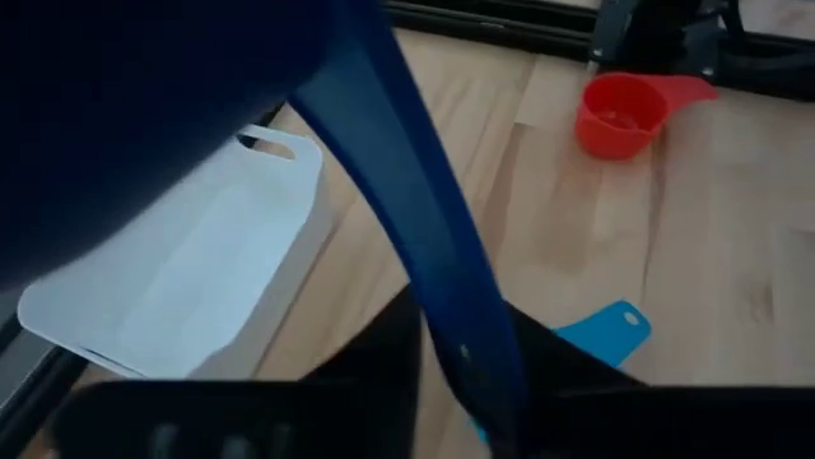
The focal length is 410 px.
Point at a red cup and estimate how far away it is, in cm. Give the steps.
Pixel: (622, 117)
Edge pixels: (580, 142), (672, 75)
Span in the image = sqrt((672 - 580)^2 + (142 - 75)^2) = 114 px
Real span ≈ 10.0 cm
Distance = focal length * real span / span in the image = 410 * 10.0 / 114 = 36.0 cm
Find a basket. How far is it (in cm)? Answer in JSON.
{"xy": [191, 276], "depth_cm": 34.4}
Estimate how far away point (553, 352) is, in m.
0.069
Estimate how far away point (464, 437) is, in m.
0.276
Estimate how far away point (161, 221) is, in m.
0.335
